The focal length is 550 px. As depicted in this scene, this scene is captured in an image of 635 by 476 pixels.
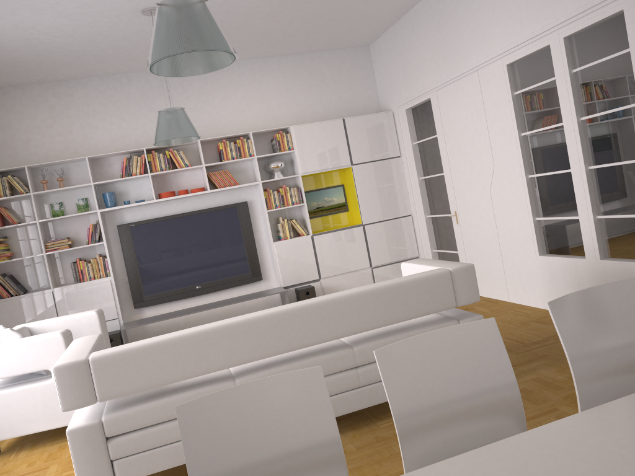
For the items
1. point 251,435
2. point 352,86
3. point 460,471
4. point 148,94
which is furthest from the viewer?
point 352,86

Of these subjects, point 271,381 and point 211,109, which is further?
point 211,109

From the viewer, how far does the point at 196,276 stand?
709 centimetres

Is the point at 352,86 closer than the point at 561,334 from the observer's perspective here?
No

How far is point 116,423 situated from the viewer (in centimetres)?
303

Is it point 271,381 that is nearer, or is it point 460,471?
point 460,471

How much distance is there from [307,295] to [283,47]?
3239 mm

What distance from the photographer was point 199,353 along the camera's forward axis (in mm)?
3146

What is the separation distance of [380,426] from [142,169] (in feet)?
15.2

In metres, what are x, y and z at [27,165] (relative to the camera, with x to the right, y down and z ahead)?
(-3.36, -0.70, 6.37)

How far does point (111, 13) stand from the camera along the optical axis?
5078mm

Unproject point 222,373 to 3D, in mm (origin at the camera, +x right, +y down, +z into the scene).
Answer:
(-581, 903, 3378)

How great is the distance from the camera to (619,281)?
85.0 inches

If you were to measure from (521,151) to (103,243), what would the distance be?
4.98 meters

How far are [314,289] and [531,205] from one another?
2.87 metres

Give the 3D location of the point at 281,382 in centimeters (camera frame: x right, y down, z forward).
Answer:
(-12, 50, 178)

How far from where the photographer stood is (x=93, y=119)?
6.92 metres

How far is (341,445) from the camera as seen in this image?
5.69 ft

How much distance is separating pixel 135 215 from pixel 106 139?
1.04 m

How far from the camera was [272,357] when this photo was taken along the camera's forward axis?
3506 mm

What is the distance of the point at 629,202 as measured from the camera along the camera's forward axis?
420 centimetres

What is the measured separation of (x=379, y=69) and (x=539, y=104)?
3288mm

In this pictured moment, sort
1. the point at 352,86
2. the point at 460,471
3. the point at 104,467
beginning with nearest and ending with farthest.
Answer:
1. the point at 460,471
2. the point at 104,467
3. the point at 352,86
